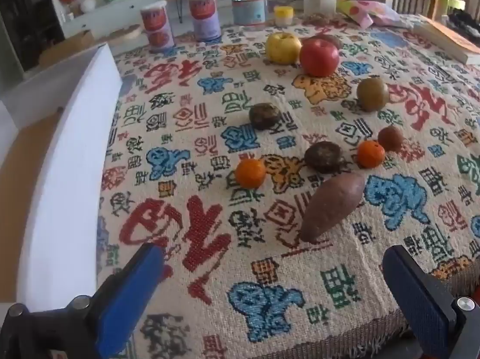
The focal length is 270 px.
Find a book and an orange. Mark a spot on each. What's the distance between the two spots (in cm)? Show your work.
Book: at (443, 37), depth ~ 51.4 cm
Orange: at (249, 173), depth ~ 27.2 cm
Gap across the image ~ 57.6 cm
Depth gap = 51.4 - 27.2 = 24.2 cm
Straight-line distance = sqrt(gap across the image**2 + depth gap**2) = sqrt(57.6**2 + 24.2**2) = 62.5 cm
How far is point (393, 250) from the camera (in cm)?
10.2
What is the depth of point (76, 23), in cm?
197.4
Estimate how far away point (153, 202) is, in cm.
27.7
